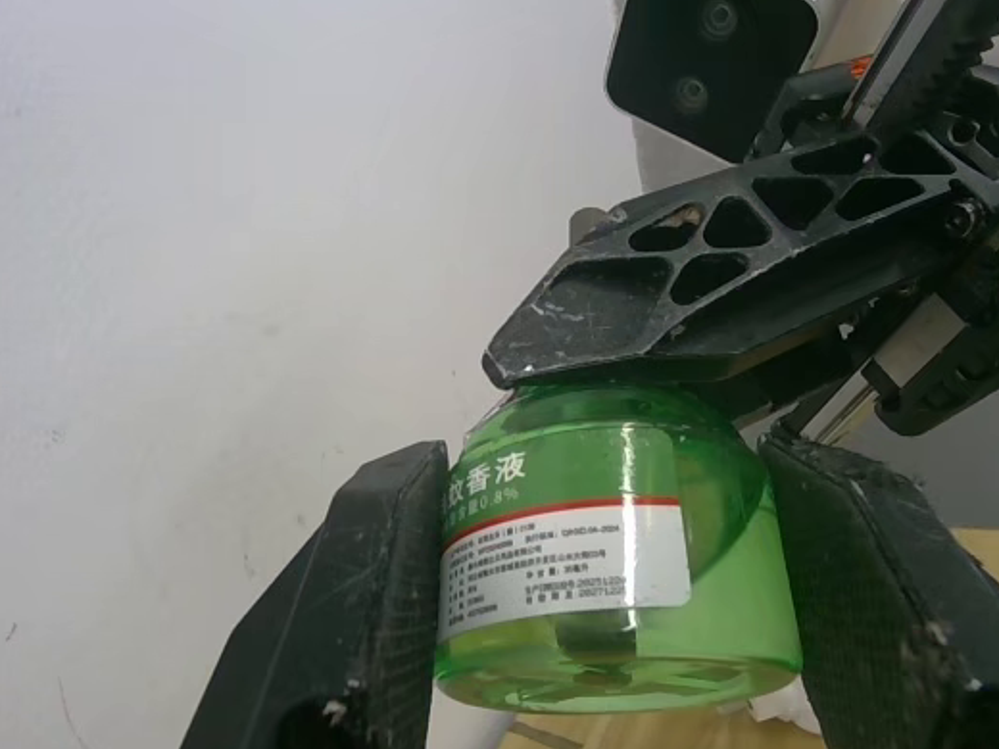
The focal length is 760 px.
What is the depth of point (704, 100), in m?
0.157
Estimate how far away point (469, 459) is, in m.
0.088
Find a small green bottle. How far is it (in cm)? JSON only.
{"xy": [613, 573], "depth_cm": 7.3}
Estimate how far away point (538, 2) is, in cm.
53.3
